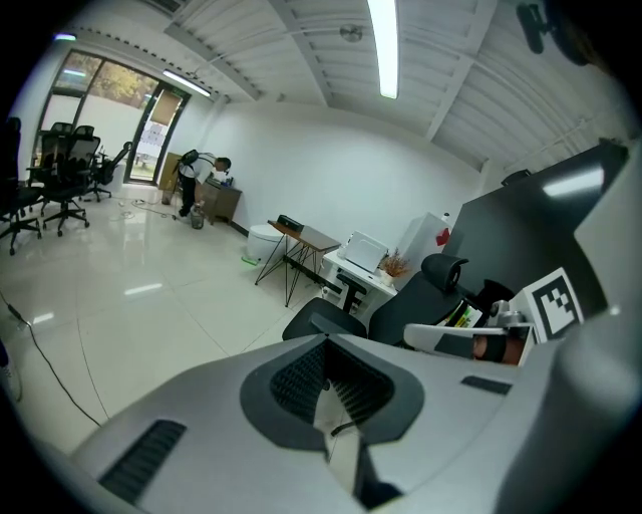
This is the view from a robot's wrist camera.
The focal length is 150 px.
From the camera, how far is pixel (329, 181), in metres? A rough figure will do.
2.1
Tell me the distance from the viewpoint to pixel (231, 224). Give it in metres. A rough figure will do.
2.7
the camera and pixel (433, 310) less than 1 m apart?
yes
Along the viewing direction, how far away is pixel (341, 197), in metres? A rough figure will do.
2.1
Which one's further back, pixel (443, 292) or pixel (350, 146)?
pixel (350, 146)
